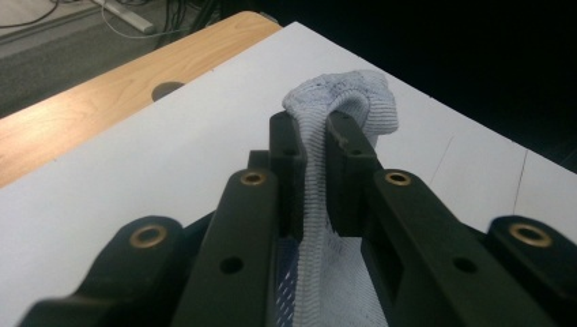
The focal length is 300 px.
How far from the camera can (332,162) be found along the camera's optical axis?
97mm

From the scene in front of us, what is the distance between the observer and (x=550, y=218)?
33.4cm

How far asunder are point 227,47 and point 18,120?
0.900ft

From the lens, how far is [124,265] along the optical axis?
55 mm

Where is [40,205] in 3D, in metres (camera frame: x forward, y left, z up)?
(0.241, 0.205, -0.034)

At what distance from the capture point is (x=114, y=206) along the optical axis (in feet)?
0.829

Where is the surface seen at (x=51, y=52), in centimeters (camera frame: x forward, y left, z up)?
(127.3, 103.1, 48.2)

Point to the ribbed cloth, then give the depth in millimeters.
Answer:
[353,102], 120 millimeters

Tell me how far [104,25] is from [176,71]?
141.4 cm

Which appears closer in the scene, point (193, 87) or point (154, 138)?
point (154, 138)

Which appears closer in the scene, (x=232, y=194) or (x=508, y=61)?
(x=232, y=194)

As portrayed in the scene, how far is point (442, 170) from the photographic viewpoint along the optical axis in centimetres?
35.0

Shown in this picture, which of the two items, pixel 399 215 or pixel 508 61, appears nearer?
pixel 399 215

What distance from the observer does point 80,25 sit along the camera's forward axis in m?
1.418

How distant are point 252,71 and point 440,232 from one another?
0.369 m

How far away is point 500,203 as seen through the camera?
0.334m

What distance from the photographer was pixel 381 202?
0.074m

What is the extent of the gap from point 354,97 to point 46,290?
246 mm
